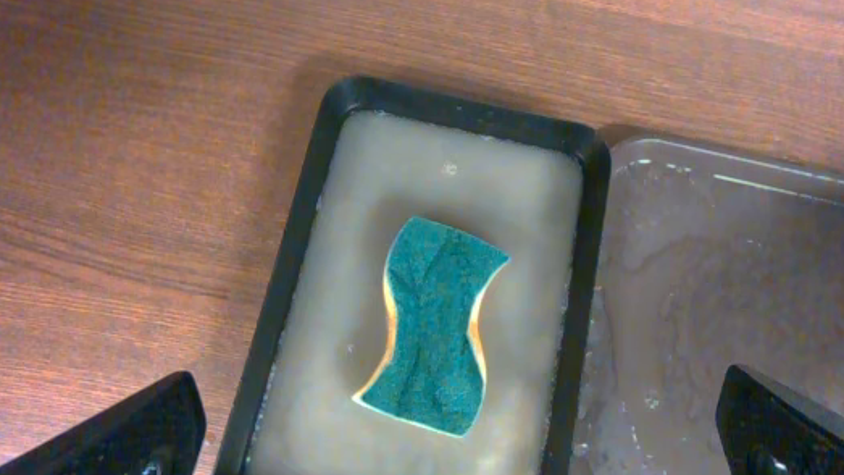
Q1. from the fingertips, is the sponge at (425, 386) under 10 centimetres away
A1. no

